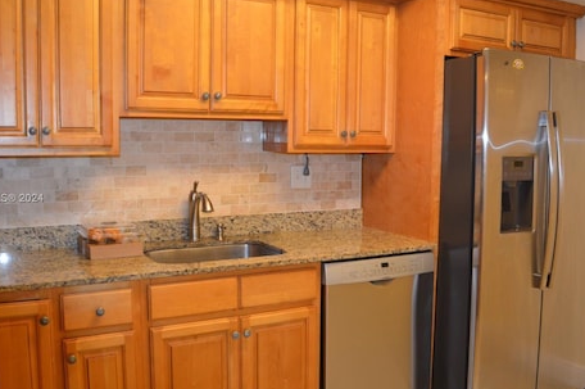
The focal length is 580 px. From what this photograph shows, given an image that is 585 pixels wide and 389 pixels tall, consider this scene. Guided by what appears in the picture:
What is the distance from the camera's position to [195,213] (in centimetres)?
280

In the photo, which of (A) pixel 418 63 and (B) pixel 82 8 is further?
(A) pixel 418 63

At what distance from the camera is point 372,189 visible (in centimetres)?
322

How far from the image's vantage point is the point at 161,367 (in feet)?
7.42

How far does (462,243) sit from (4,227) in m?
2.05

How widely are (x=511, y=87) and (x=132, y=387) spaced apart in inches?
80.4

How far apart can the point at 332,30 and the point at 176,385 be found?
1.75m

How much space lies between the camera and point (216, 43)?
253 cm

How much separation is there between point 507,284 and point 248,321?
1227mm

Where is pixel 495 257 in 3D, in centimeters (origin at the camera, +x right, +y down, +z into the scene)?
(93, 29, 266)

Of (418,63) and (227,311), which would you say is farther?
(418,63)

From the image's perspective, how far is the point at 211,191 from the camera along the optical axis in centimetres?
293

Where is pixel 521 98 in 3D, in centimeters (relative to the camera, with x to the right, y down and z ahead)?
(104, -44, 264)

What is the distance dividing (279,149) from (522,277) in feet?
4.30

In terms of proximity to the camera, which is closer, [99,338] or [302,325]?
[99,338]

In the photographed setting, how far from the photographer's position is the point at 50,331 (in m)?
2.06

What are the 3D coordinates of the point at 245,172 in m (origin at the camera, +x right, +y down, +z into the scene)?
(-0.24, -0.11, 3.01)

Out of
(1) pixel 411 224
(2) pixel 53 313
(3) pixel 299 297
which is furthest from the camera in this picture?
(1) pixel 411 224

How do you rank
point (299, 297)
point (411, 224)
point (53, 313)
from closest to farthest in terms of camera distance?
point (53, 313) < point (299, 297) < point (411, 224)

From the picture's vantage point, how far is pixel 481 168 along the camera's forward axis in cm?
259

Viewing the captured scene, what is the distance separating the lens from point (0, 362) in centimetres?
200

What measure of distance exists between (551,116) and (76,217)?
2.24 metres

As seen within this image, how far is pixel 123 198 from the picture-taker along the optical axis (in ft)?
8.98
